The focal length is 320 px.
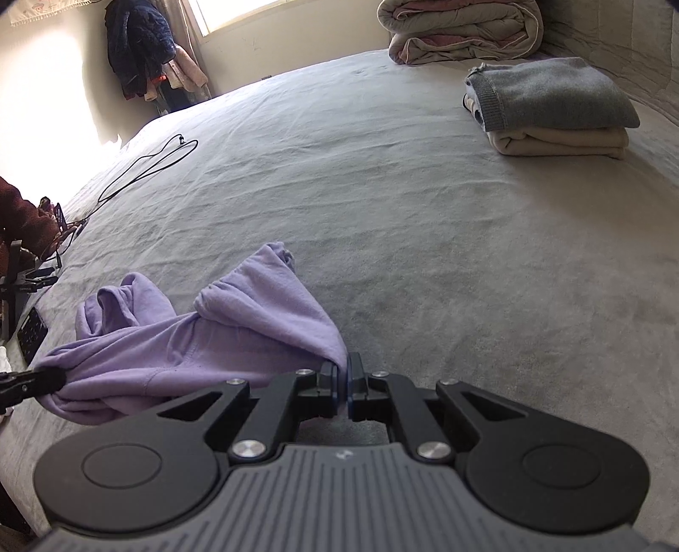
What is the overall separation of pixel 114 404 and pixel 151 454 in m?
0.14

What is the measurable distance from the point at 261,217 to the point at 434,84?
48.8cm

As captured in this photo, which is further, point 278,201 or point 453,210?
point 278,201

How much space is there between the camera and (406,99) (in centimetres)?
50.7

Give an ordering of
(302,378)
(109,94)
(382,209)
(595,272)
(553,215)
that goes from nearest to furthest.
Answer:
(302,378)
(595,272)
(553,215)
(382,209)
(109,94)

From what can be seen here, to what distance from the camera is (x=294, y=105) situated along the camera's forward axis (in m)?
0.67

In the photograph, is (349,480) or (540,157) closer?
(349,480)

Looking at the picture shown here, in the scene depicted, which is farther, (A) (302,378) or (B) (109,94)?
(B) (109,94)

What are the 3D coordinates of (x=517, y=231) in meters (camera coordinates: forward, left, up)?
(0.227, -0.144, 0.041)

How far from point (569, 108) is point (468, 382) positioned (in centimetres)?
29.6

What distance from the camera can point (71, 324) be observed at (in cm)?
31.2

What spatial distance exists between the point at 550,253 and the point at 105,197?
100.6 cm

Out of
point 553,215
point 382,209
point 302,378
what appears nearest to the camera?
point 302,378

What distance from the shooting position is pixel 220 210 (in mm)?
386

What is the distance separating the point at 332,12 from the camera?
168.8cm

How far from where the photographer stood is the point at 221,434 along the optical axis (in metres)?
0.07

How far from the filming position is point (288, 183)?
37.7 cm

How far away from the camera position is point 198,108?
1254 mm

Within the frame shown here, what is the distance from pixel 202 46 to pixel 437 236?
276.6 centimetres

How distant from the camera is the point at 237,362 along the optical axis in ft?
0.53

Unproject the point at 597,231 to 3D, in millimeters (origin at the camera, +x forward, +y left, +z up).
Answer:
(200, -218, 43)

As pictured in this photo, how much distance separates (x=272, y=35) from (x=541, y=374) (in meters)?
2.65

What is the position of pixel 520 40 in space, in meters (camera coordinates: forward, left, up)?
(0.592, -0.512, 0.693)
